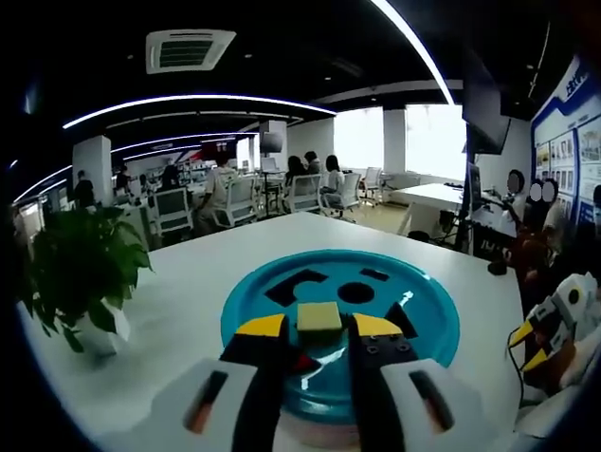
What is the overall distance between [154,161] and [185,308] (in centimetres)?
669.8

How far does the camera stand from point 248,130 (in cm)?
583.4

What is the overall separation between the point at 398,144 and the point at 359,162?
121.6 centimetres

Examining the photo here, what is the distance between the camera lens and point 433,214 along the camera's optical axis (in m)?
2.601

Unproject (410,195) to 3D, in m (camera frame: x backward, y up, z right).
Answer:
(-1.959, 0.349, 1.219)

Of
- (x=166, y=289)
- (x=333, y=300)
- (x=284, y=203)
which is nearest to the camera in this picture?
(x=333, y=300)

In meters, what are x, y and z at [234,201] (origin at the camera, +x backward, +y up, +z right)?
(-2.489, 0.314, -0.858)

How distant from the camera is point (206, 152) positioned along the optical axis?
2.955 metres

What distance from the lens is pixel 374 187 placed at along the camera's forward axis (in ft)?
13.808

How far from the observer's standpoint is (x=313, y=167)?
2761 mm

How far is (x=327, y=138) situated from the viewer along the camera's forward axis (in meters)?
5.410

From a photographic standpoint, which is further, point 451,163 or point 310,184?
point 451,163

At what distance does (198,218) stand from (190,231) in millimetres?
280

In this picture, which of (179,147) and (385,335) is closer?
(385,335)

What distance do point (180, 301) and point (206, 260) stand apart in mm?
234

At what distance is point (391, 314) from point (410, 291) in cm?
4.0

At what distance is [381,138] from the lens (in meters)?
4.400

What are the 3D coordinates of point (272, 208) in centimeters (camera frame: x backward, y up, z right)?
(-379.2, 33.5, -53.5)

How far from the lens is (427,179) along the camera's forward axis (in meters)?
3.785

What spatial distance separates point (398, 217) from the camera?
357.1cm

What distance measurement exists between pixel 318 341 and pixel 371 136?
542.1 cm

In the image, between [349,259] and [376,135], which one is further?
[376,135]

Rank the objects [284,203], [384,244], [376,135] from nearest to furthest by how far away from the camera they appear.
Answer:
[384,244]
[284,203]
[376,135]
